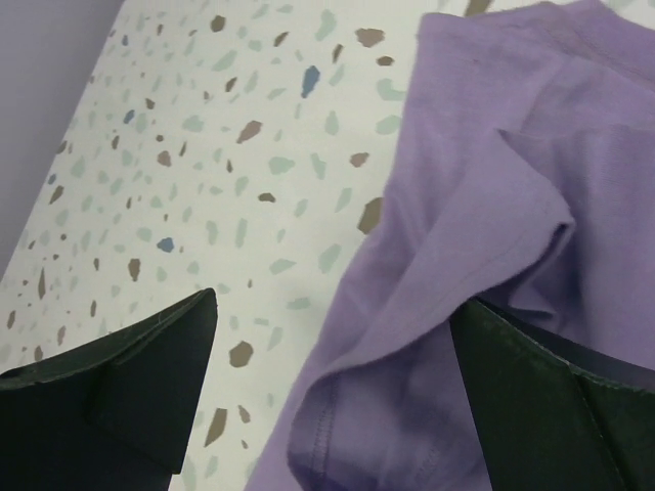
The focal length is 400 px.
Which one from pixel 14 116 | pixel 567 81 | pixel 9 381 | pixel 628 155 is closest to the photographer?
pixel 9 381

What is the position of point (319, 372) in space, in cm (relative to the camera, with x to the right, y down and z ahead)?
(-0.7, 5.6, 18.7)

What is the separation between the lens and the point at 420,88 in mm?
185

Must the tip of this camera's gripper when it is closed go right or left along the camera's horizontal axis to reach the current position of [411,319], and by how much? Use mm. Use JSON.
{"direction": "right", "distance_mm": 31}

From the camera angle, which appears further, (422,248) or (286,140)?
(286,140)

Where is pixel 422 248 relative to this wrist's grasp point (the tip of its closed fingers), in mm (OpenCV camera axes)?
(37, -19, 18)

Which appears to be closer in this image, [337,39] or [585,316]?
[585,316]

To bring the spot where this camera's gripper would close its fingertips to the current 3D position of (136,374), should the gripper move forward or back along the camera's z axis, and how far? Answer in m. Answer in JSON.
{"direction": "back", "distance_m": 0.059}

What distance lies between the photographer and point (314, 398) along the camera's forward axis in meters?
0.184

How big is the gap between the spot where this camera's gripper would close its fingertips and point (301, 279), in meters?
0.077

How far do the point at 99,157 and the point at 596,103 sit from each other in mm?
387

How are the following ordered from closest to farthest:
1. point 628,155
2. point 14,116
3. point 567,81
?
point 628,155, point 567,81, point 14,116

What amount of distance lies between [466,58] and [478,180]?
60 mm

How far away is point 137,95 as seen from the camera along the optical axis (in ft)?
1.167

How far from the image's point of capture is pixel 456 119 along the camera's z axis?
177mm

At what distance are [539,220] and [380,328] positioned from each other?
74 millimetres

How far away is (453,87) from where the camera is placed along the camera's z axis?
17.8 centimetres

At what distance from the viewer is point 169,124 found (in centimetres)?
32.1

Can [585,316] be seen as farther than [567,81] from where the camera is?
No

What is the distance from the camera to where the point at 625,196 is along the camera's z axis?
0.434 ft

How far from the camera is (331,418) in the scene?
18.2 centimetres

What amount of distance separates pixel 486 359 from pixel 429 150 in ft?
0.337

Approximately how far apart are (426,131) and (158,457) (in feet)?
0.527

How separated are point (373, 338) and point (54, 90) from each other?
1.455ft

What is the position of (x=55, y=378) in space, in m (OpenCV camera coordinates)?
(-0.048, 0.022, 0.068)

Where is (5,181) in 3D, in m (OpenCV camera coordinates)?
(-0.345, -0.074, 0.416)

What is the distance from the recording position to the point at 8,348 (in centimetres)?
39.1
